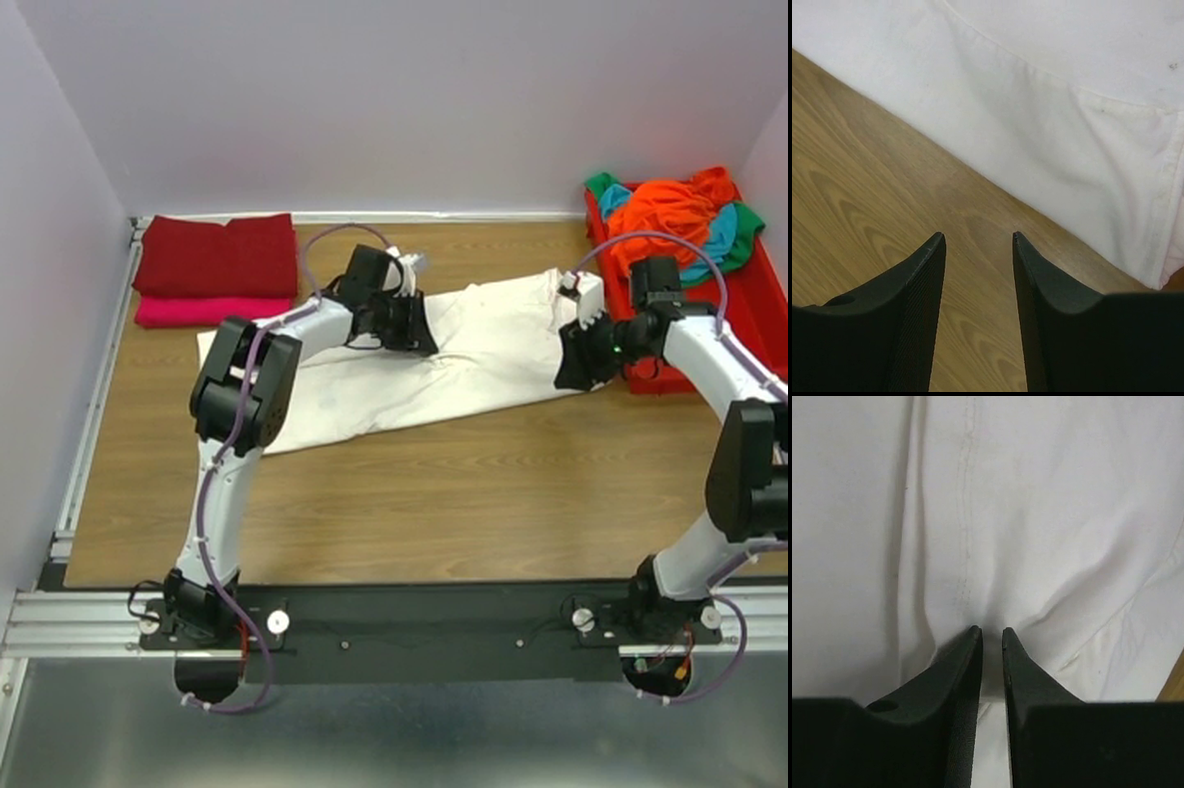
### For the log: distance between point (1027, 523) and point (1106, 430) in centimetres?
6.3 centimeters

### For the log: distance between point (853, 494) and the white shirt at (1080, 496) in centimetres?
9.6 centimeters

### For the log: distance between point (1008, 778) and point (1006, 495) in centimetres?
12.1 centimeters

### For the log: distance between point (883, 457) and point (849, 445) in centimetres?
1.0 centimeters

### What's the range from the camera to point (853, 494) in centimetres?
11.3 centimeters

